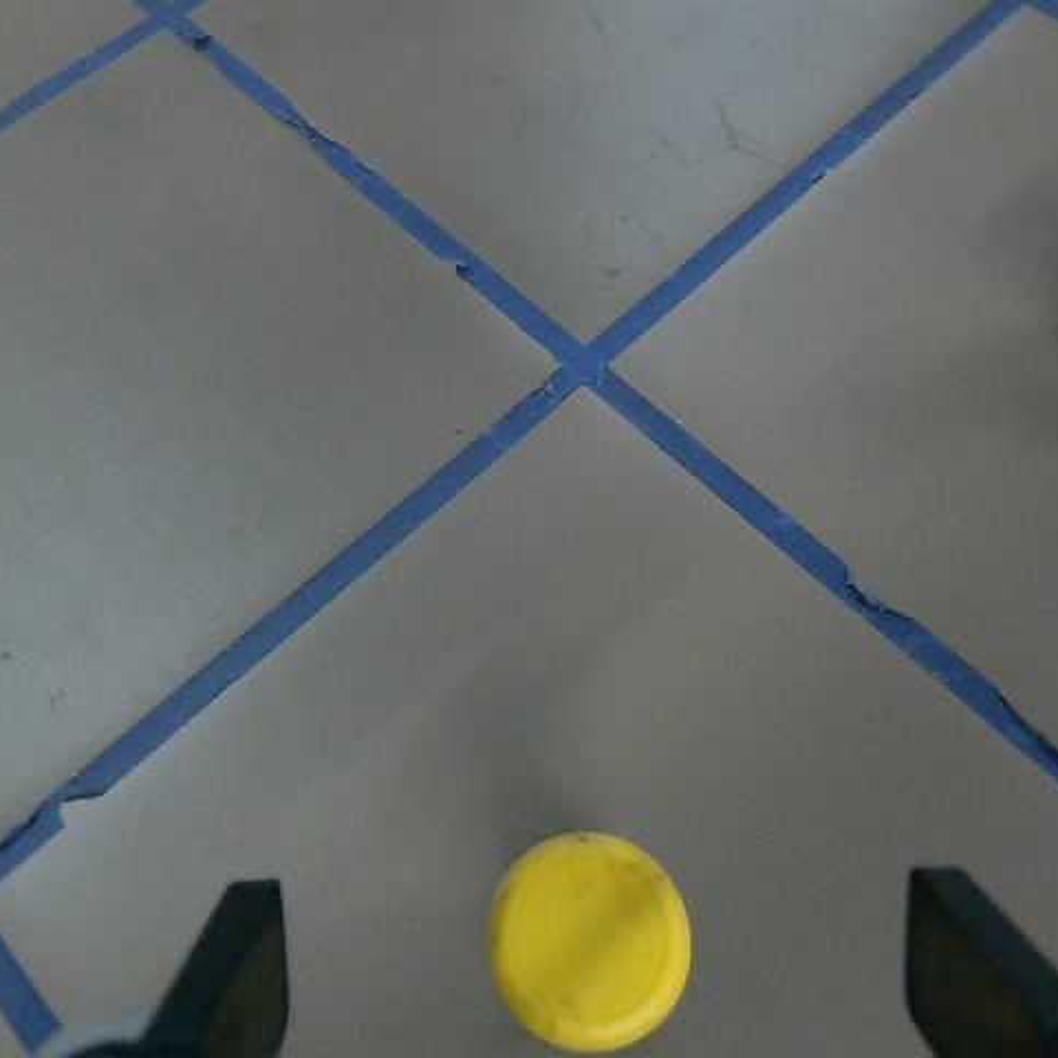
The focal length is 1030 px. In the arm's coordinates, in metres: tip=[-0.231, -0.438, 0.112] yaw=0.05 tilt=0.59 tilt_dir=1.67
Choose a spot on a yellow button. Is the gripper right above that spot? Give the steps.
Yellow button: at (589, 926)
Where the gripper would land: (585, 926)
Gap right in the picture ≈ 0.001 m
Gap up in the picture ≈ 0.000 m
Picture right, in the arm's axes = (cos(yaw), sin(yaw)) = (cos(0.05), sin(0.05)) = (0.999, 0.050)
Picture up, in the arm's axes = (-sin(yaw), cos(yaw)) = (-0.050, 0.999)
Move = gap right · picture right + gap up · picture up = 0.001 · (0.999, 0.050) + 0.000 · (-0.050, 0.999) = (0.001, 0.000) m
Target = tip + move = (-0.231, -0.438) + (0.001, 0.000) = (-0.230, -0.438) m
Length of the move = √(0.001² + 0.000²) = 0.001 m
Lined up (within 0.02 m)? 0.001 < 0.02, so yes
